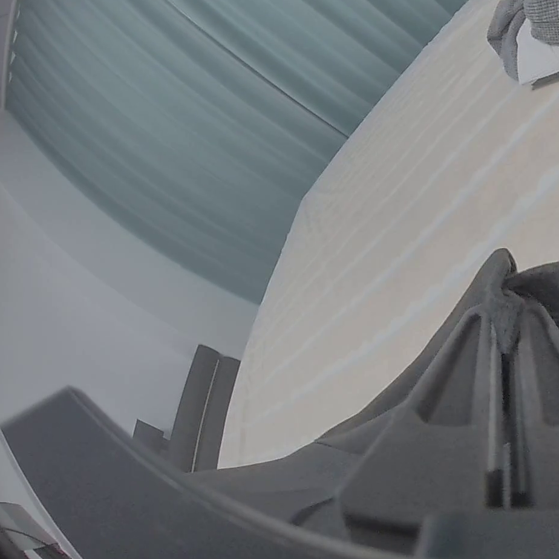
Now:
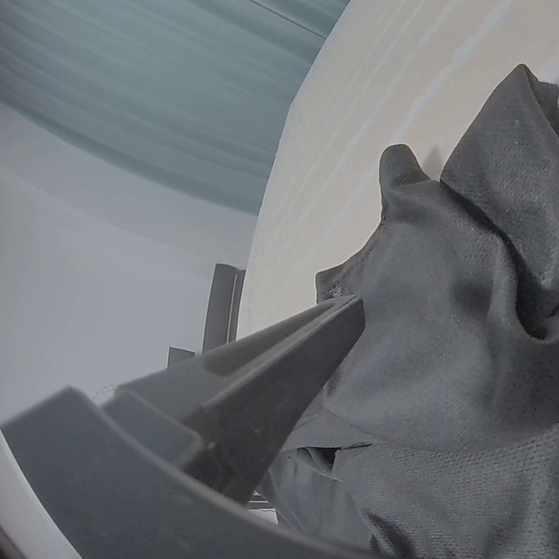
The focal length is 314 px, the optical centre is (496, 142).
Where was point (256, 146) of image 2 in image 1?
[261, 232]
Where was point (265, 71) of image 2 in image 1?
[282, 159]
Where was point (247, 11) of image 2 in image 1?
[272, 96]
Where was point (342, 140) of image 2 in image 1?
[391, 294]
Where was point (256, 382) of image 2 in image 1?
on the gripper
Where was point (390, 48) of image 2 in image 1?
[458, 196]
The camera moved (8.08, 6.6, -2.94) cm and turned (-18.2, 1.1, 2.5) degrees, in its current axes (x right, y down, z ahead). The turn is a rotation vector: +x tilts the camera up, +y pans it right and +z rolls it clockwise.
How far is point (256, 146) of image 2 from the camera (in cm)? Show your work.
Same point in image 1: (261, 232)
Lens distortion: too large to triangulate
Estimated depth ≈ 185.0 cm
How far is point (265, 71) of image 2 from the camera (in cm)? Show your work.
Same point in image 1: (282, 159)
Lens distortion: too large to triangulate
Estimated depth ≈ 153.8 cm
